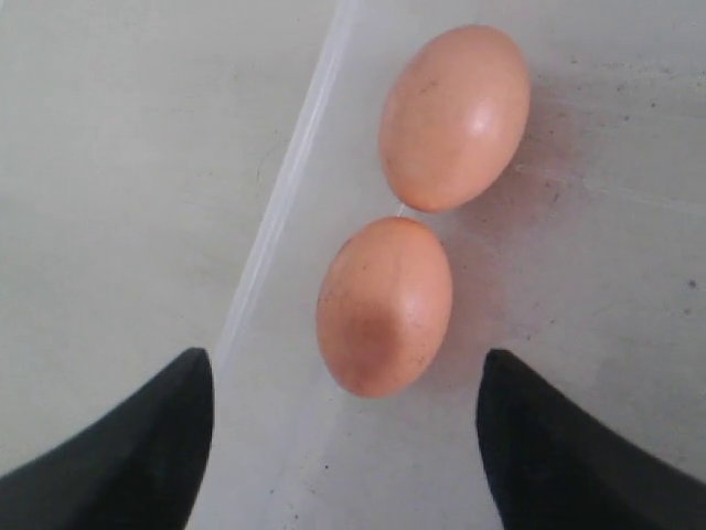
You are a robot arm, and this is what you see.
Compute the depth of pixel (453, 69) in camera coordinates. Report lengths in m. It's about 0.151 metres away.
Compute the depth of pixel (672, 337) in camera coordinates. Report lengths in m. It's about 0.147 metres away.
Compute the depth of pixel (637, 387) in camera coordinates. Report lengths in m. It's about 0.150 metres away.
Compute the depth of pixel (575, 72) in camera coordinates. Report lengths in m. It's about 0.176 metres away.
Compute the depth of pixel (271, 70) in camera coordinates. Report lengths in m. It's about 0.270 metres away.
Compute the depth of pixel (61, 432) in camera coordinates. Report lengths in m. It's about 0.330 metres away.
